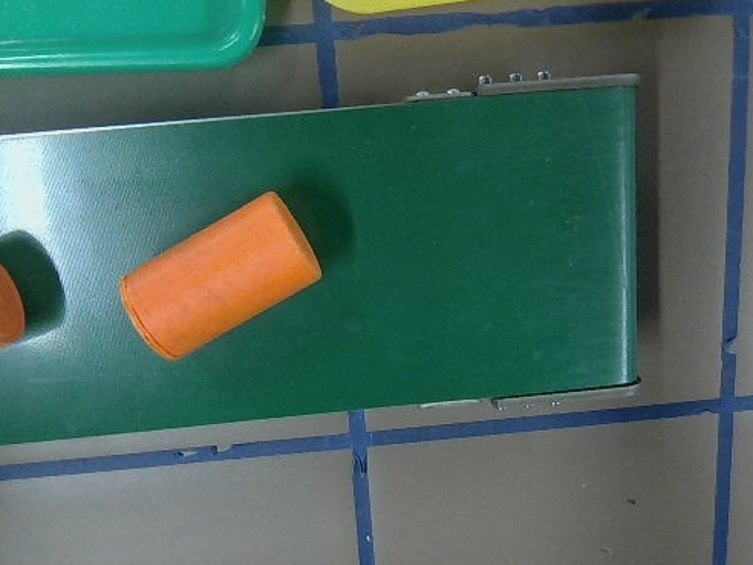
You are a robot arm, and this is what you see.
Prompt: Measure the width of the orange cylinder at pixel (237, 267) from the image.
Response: 5 cm wide.

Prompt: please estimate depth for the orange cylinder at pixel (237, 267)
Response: Approximately 32 cm.

